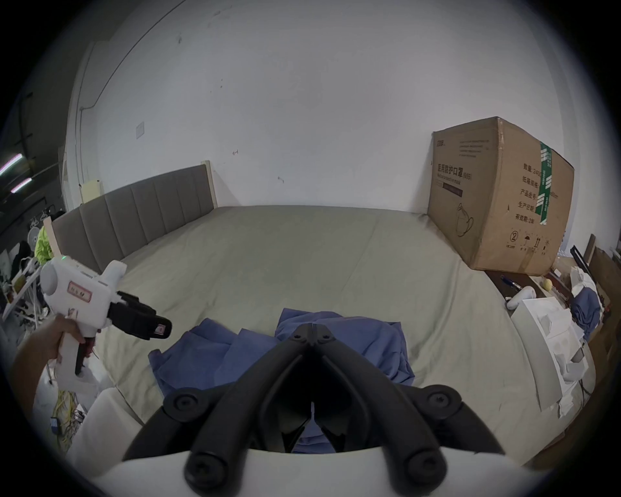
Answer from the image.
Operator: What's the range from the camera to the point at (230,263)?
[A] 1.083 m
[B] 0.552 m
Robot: B
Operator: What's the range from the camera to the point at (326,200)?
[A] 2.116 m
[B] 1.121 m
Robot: B
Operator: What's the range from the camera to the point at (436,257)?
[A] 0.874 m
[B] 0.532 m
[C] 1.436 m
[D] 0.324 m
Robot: B
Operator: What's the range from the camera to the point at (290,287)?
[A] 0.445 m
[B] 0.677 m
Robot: A
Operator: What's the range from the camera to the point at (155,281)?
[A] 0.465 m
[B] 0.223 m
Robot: A
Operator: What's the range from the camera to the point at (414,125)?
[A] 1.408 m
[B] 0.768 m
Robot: B
